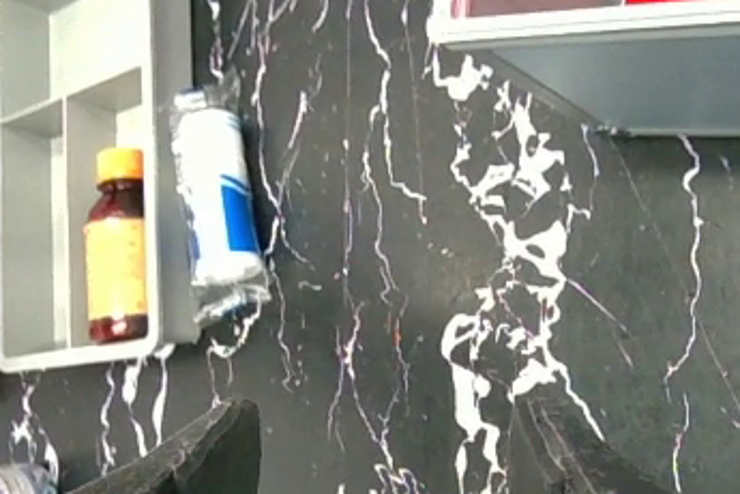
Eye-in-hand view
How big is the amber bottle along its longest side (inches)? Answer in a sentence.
That's around 3.9 inches.
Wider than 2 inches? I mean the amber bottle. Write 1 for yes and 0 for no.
0
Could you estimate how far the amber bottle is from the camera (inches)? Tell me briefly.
Roughly 16.5 inches from the viewpoint.
